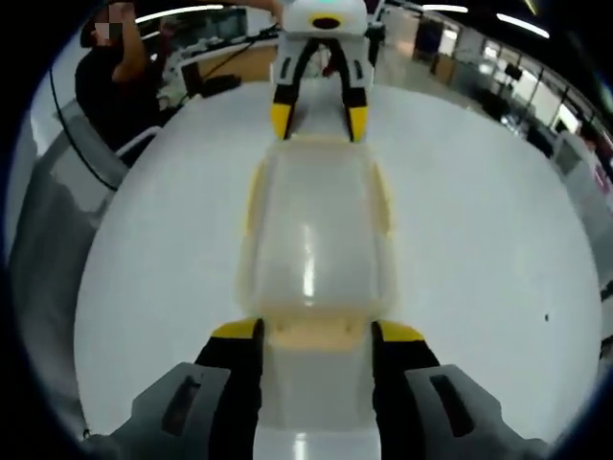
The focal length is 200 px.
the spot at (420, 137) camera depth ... 235 millimeters.
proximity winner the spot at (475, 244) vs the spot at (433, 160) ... The spot at (475, 244).
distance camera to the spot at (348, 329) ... 116 millimeters.
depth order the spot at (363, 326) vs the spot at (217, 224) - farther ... The spot at (217, 224).
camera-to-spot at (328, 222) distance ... 154 millimeters.
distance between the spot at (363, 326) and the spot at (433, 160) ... 210 millimeters.
